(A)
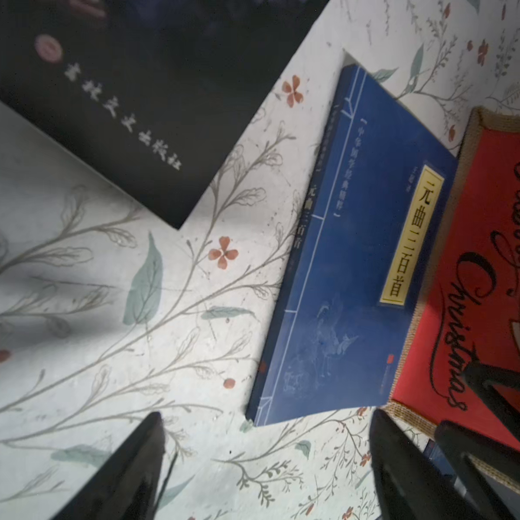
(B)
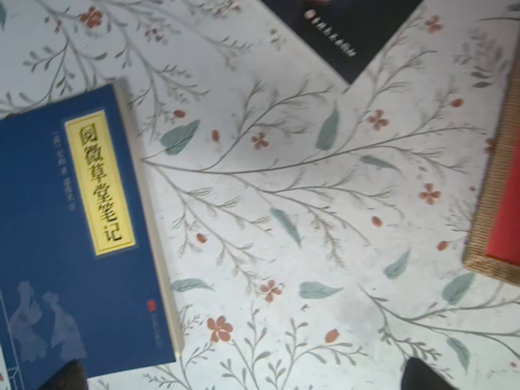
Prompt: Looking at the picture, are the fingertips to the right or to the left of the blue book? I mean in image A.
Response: left

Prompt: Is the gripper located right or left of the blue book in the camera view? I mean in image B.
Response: right

